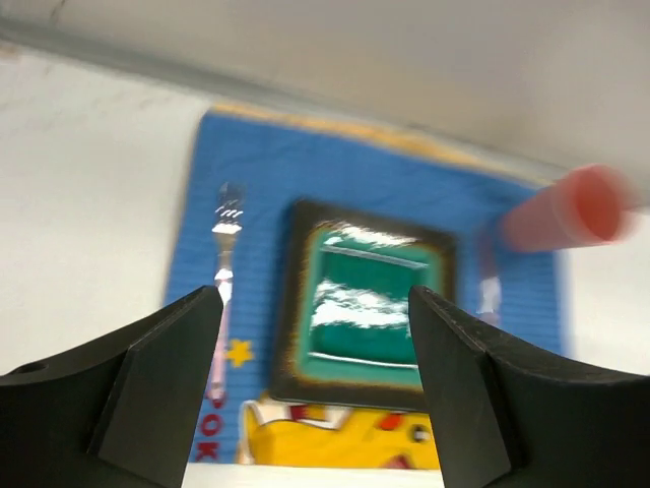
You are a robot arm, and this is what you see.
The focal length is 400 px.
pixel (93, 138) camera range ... 42 centimetres
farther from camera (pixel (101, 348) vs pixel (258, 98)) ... pixel (258, 98)
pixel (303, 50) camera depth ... 44 centimetres
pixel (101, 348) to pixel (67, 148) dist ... 41 centimetres
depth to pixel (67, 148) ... 41 centimetres
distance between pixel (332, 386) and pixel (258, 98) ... 35 centimetres
